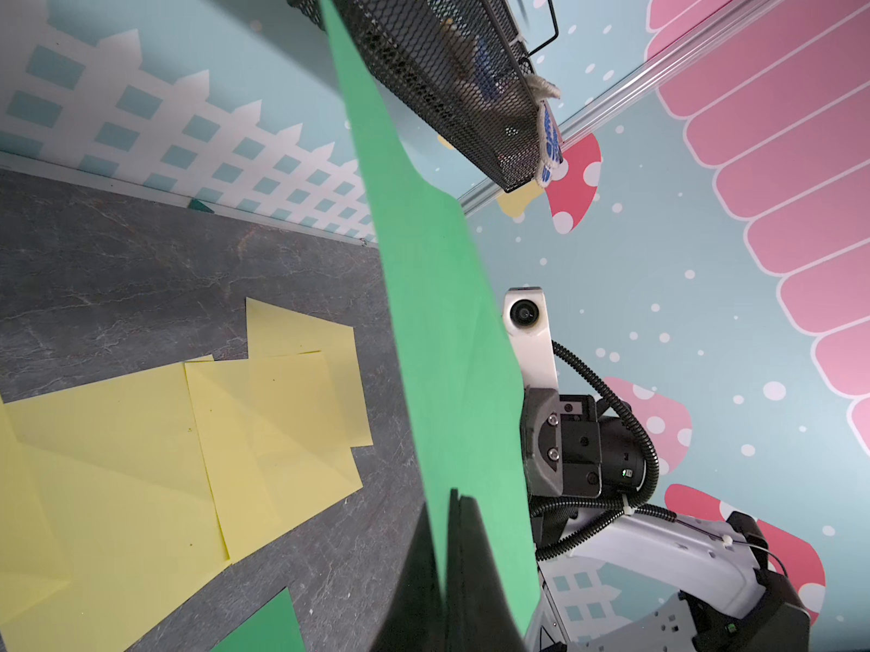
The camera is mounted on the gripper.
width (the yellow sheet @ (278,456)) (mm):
180
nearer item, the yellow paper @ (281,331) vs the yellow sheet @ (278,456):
yellow sheet
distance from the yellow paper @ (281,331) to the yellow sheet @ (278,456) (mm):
159
